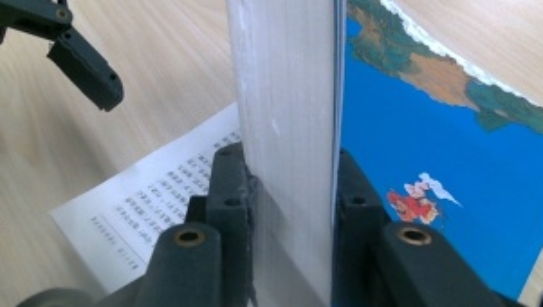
- between pixel (163, 264) and pixel (58, 156) which is further from camera
- Pixel (58, 156)
- Would you say pixel (536, 159) or pixel (92, 246) is farther from the camera?
- Pixel (536, 159)
- is pixel (450, 38) further away than 70cm from cam
- No
- Let me know the depth of pixel (206, 215).
- 7.6cm
- Estimate the camera's range to pixel (446, 253).
- 6.7cm
